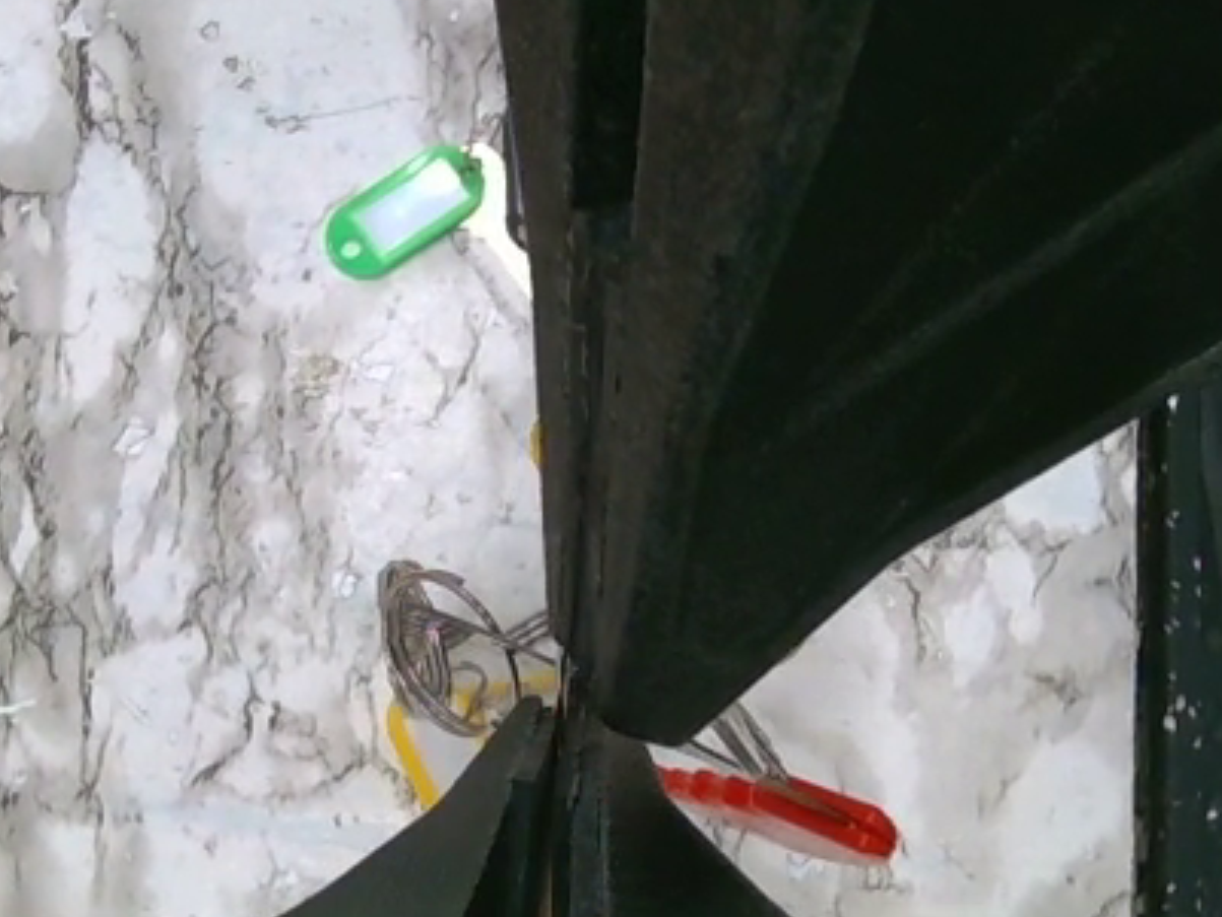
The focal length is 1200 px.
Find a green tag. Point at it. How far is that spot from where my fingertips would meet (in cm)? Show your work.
Where the fingertips would meet: pixel (568, 725), depth ≈ 14.9 cm
Green tag: pixel (394, 217), depth ≈ 32.6 cm
Forward = object depth - fingertip depth = 32.6 - 14.9 = 17.7 cm
Right of the fingertips ≈ -5.6 cm
Down from the fingertips ≈ -11.7 cm
Straight-line distance = √(forward² + right² + down²) = √(17.7² + (-5.6)² + (-11.7)²) = 21.9 cm
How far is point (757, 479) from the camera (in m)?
0.090
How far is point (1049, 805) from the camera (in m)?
0.315
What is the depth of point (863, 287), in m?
0.081
